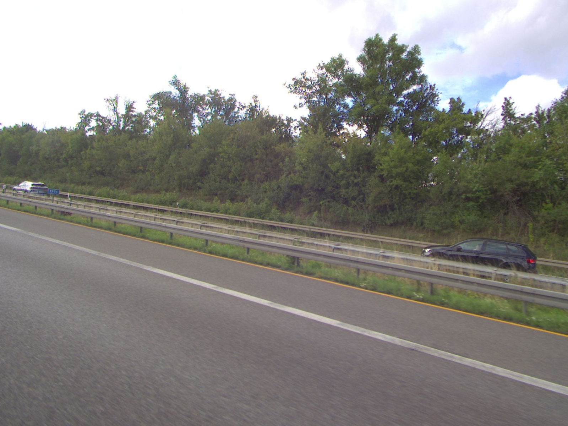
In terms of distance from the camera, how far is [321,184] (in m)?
29.0

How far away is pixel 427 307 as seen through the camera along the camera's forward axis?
7.61 m

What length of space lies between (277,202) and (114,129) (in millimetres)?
40960

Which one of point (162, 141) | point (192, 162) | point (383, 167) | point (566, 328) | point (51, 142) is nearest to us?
point (566, 328)

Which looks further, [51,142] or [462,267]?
[51,142]

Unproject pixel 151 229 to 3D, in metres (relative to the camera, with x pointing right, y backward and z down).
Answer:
(-6.24, -16.75, 0.75)

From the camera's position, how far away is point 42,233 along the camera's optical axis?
11.7 m

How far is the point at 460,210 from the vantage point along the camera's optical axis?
24225mm

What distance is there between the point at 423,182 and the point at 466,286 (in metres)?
22.9

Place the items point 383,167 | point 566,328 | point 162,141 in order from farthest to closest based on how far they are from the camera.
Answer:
point 162,141
point 383,167
point 566,328

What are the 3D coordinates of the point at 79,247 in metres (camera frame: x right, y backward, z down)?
(-5.51, -9.65, 0.91)

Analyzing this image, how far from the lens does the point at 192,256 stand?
11007 mm

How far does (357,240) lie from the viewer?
23434 mm

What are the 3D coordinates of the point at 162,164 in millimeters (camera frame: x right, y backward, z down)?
(-14455, -42485, -5502)

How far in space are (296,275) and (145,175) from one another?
36132 millimetres

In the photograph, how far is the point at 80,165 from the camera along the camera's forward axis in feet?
174

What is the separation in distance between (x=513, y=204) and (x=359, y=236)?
11.1 meters

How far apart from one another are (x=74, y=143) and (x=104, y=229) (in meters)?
44.1

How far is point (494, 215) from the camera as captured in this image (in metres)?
23.8

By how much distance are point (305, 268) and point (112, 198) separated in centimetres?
3573

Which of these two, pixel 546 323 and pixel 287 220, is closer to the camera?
pixel 546 323

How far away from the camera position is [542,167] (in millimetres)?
21367

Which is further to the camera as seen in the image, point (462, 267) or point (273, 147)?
point (273, 147)
